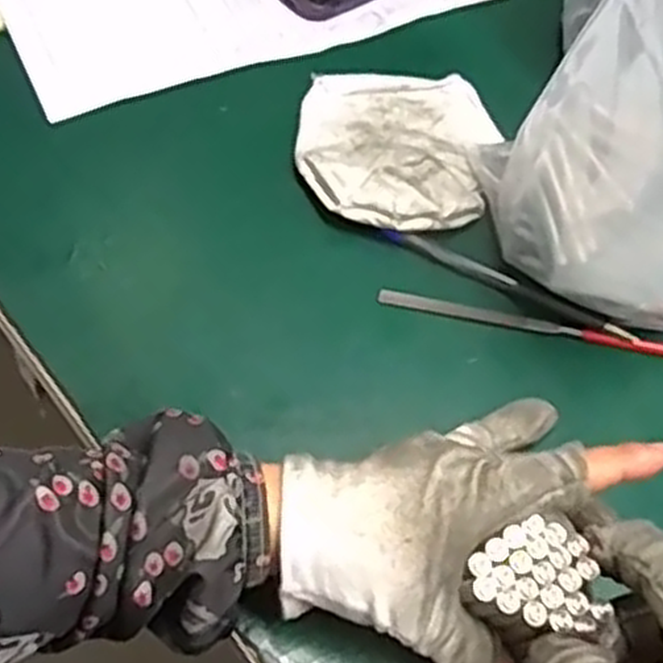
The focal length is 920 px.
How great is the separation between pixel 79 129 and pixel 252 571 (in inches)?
11.05

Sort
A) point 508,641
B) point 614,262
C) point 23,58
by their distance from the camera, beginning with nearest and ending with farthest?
point 508,641 → point 614,262 → point 23,58

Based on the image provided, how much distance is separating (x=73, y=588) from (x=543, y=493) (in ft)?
0.531

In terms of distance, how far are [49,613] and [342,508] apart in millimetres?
104

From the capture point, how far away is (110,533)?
11.83 inches

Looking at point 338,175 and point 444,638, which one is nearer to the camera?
point 444,638

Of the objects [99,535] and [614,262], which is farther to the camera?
[614,262]

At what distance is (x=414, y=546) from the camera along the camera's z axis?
0.314m

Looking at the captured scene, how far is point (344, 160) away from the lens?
47.4 centimetres

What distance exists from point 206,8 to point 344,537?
14.55 inches

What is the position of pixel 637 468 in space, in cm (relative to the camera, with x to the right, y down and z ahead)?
(11.0, 4.9, 33.3)

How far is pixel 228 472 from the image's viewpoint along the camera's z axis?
31.5cm

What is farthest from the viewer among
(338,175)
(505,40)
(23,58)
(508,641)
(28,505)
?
(505,40)

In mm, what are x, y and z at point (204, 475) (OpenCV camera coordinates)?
(-43, 49, 312)

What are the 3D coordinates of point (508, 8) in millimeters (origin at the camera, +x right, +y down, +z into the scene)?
(112, -205, 586)

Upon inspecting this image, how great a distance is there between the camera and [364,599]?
12.34 inches

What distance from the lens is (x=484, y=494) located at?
12.50 inches

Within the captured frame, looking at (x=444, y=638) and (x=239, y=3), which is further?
(x=239, y=3)

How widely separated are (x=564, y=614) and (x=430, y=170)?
242 mm

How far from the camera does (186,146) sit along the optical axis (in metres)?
0.488

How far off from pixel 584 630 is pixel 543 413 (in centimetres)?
11.6

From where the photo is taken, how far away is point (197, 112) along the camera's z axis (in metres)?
0.506

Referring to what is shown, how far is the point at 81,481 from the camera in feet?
1.011
